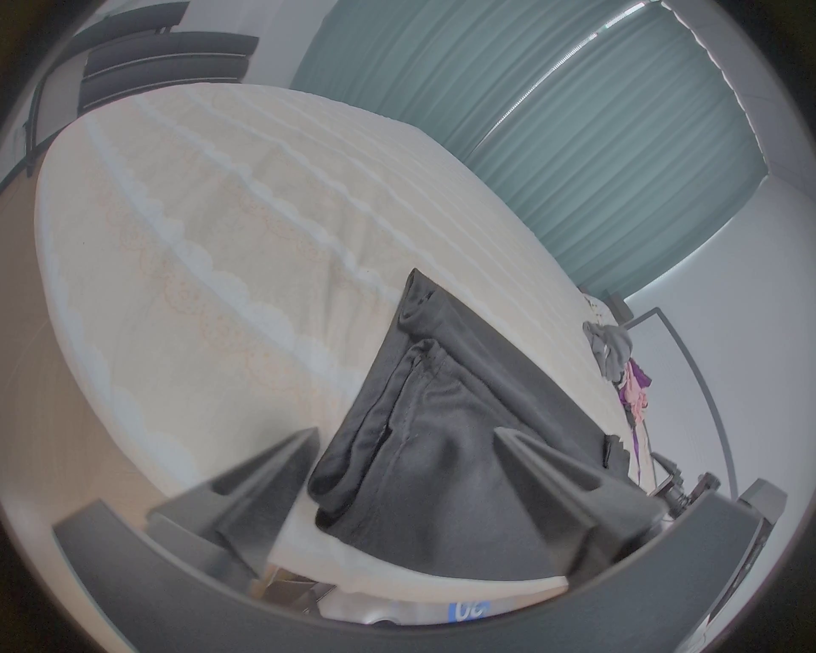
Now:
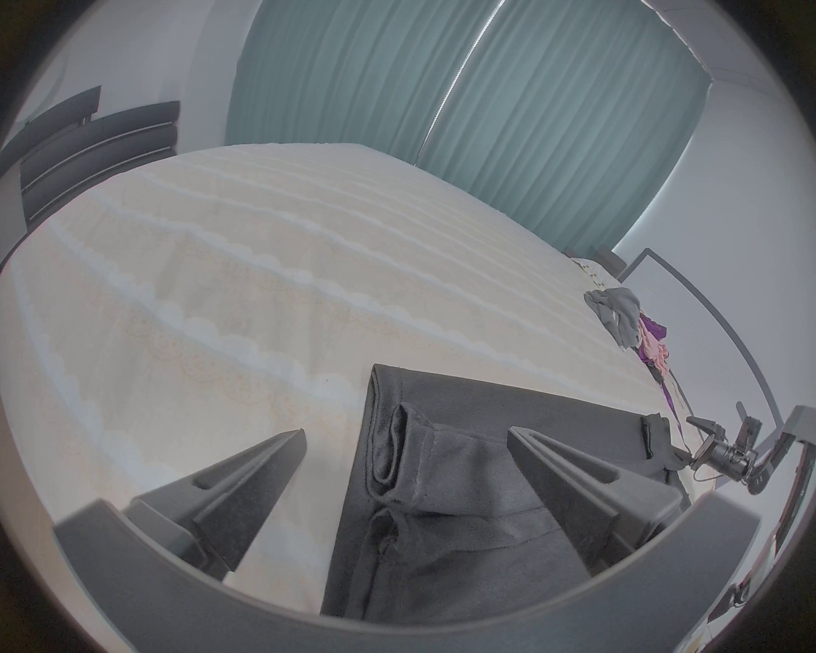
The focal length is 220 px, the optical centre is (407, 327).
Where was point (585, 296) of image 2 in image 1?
[583, 324]
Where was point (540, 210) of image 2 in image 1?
[568, 240]
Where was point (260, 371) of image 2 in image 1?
[327, 247]
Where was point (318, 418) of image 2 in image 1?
[361, 290]
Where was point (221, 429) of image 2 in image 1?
[290, 268]
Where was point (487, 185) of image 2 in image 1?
[526, 202]
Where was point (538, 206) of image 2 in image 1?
[567, 236]
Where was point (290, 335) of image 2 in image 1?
[351, 236]
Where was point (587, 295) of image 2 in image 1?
[586, 324]
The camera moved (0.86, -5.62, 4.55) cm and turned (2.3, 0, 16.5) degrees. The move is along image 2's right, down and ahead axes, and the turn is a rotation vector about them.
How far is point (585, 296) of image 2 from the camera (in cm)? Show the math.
Match in image 1: (583, 324)
Lens distortion: too large to triangulate
Estimated depth ≈ 58.0 cm
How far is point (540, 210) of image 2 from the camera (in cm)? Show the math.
Match in image 1: (568, 240)
Lens distortion: too large to triangulate
Estimated depth ≈ 134.8 cm
